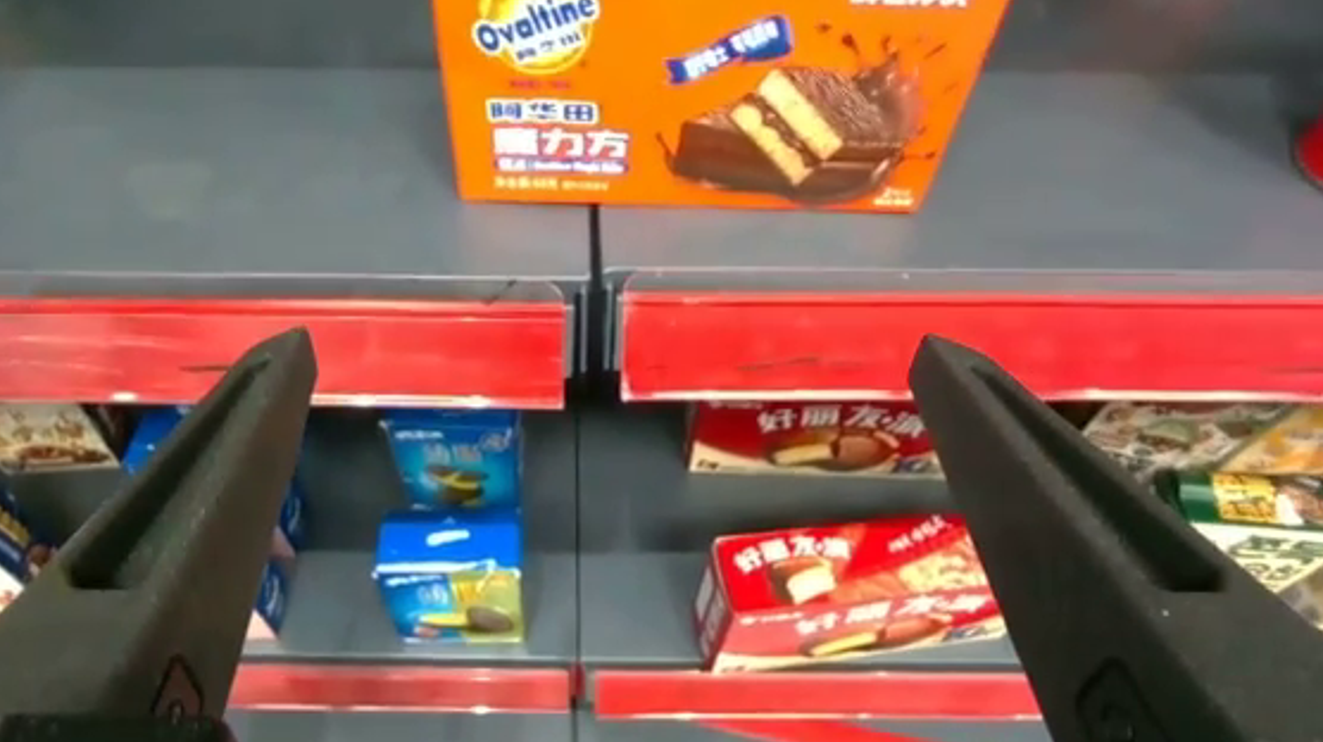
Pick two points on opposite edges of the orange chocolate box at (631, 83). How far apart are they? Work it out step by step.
Physical size ≈ 18.9 cm
Endpoints: (443, 83), (976, 83)
Apparent size = 976 − 443 = 533 px
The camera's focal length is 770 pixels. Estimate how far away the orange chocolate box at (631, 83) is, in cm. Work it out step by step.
Depth = focal length × physical size / apparent size = 770 × 18.9 / 533 = 27.3 cm
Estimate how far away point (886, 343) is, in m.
0.304
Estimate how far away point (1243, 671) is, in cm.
6.8
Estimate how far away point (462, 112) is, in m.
0.287
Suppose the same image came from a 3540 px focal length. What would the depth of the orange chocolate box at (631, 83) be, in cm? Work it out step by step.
Depth = focal length × physical size / apparent size = 3540 × 18.9 / 533 = 125.5 cm
